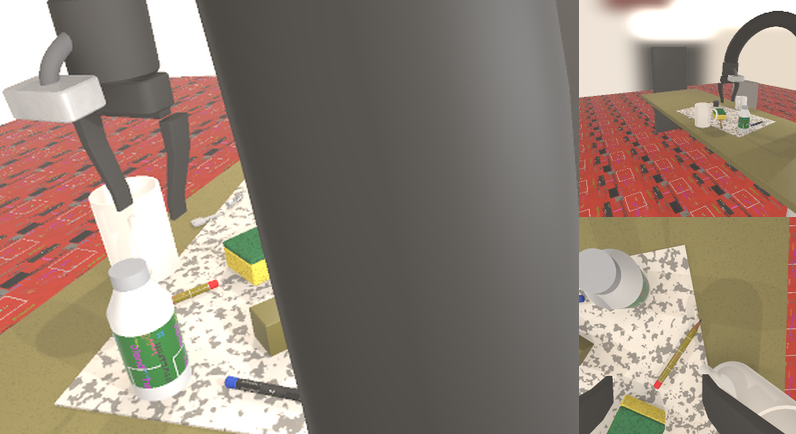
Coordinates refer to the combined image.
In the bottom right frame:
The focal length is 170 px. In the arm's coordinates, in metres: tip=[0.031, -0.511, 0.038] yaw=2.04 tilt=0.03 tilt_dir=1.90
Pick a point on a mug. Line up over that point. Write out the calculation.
Mug: pixel (767, 402)
Where the gripper would land: (661, 345)
Gap right in the picture ≈ 0.092 m
Gap up in the picture ≈ -0.026 m
Picture right, in the arm's axes = (cos(yaw), sin(yaw)) = (cos(2.04), sin(2.04)) = (-0.452, 0.892)
Picture up, in the arm's axes = (-sin(yaw), cos(yaw)) = (-0.892, -0.452)
Move = gap right * picture right + gap up * picture up = 0.092 * (-0.452, 0.892) + (-0.026) * (-0.892, -0.452) = (-0.018, 0.094) m
Target = tip + move = (0.031, -0.511) + (-0.018, 0.094) = (0.013, -0.417) m
Length of the move = sqrt((-0.018)^2 + 0.094^2) = 0.096 m
Lined up before moving (within 0.02 m)? 0.096 >= 0.02, so no
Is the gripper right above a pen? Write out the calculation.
Pen: pixel (677, 356)
Where the gripper would land: (661, 345)
Gap right in the picture ≈ 0.021 m
Gap up in the picture ≈ -0.013 m
Picture right, in the arm's axes = (cos(yaw), sin(yaw)) = (cos(2.04), sin(2.04)) = (-0.452, 0.892)
Picture up, in the arm's axes = (-sin(yaw), cos(yaw)) = (-0.892, -0.452)
Move = gap right * picture right + gap up * picture up = 0.021 * (-0.452, 0.892) + (-0.013) * (-0.892, -0.452) = (0.002, 0.025) m
Target = tip + move = (0.031, -0.511) + (0.002, 0.025) = (0.033, -0.486) m
Length of the move = sqrt(0.002^2 + 0.025^2) = 0.025 m
Lined up (within 0.02 m)? 0.025 >= 0.02, so no
